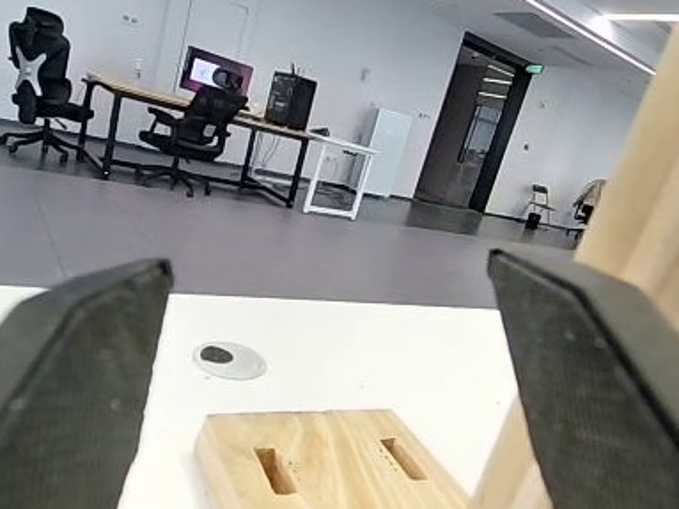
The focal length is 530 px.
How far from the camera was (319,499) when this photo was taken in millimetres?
286

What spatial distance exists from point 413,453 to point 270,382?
0.147 meters

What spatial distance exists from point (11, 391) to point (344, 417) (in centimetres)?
32.2

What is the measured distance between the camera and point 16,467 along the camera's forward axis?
54 mm

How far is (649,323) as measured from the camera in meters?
0.067

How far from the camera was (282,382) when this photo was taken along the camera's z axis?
0.452 metres

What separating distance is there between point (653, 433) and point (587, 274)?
0.026m

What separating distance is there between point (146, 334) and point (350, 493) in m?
0.241

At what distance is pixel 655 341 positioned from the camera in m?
0.064

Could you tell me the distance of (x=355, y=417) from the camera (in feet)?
1.200

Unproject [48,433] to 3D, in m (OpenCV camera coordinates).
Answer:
(-0.033, 0.020, 0.059)

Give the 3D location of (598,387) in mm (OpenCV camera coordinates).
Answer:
(31, 16, 67)

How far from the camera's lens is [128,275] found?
0.083m

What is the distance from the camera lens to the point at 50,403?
0.196ft

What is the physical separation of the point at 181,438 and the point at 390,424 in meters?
0.140

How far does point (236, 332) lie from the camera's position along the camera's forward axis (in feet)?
1.675

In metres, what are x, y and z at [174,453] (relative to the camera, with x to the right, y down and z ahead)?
(-0.099, 0.120, 0.318)

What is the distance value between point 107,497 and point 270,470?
24.9cm
